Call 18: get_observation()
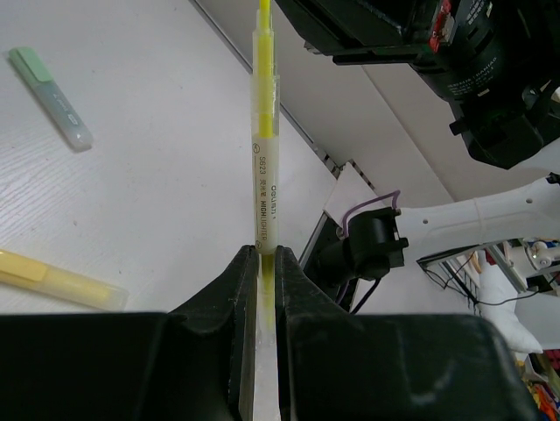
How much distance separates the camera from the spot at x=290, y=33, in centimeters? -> Around 65.5 cm
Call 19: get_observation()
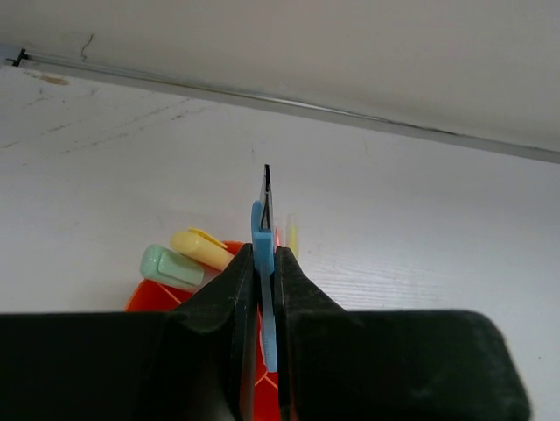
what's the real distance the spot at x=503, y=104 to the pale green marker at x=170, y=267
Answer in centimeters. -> Around 46.2 cm
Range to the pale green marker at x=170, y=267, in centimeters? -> Around 22.8 cm
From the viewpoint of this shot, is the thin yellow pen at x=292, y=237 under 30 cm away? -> No
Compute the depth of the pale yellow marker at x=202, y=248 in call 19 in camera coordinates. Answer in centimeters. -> Around 22.2 cm
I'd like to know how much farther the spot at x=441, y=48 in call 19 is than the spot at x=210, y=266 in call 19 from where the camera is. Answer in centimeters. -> Around 12.7 cm
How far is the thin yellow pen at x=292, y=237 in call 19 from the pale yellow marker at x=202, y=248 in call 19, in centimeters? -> Around 16.5 cm
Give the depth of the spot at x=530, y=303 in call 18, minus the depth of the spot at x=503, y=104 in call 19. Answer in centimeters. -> 103.9 cm
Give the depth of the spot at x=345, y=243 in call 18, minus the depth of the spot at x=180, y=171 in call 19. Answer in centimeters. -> 12.9 cm
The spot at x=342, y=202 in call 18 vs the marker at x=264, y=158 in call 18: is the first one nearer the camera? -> No
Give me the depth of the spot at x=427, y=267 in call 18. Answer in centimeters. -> Around 82.3 cm
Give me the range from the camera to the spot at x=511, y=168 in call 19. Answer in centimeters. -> Around 48.3 cm
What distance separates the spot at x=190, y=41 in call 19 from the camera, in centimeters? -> Around 38.4 cm
